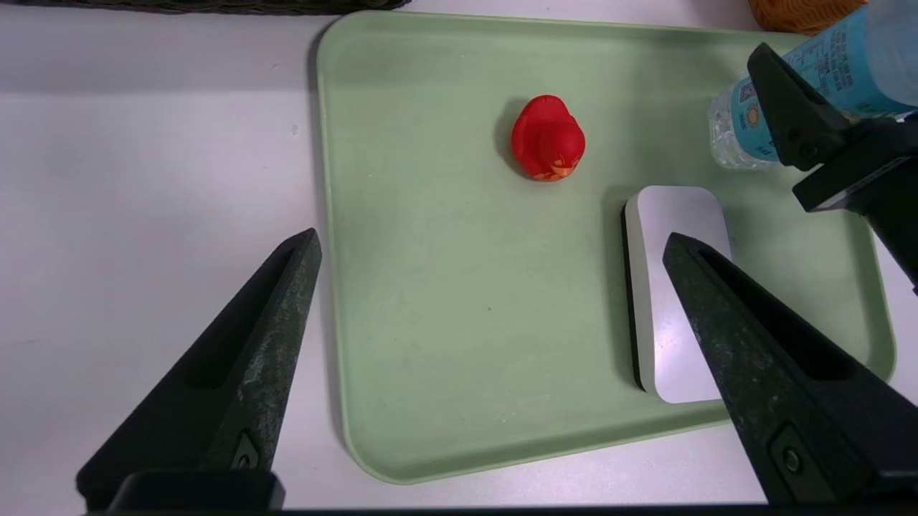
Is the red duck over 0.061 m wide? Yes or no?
No.

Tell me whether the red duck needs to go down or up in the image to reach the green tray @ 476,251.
Down.

